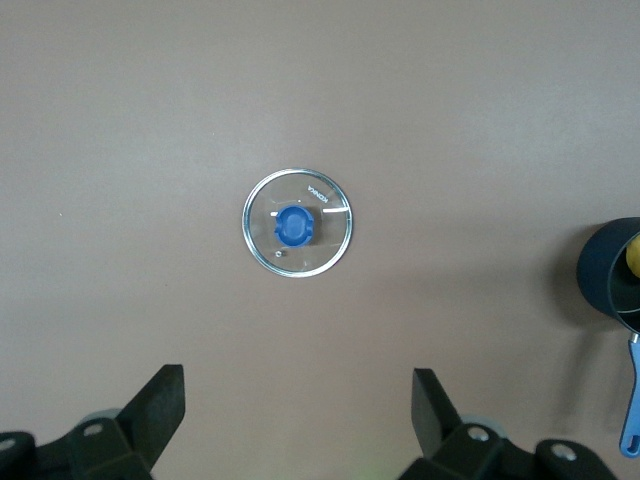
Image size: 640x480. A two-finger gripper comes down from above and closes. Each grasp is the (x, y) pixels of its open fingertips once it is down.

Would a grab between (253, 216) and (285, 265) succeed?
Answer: No

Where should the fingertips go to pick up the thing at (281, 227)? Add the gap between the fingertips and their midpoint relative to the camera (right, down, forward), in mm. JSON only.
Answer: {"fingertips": [[272, 224], [321, 224]], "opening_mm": 74, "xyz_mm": [-40, -31, 588]}

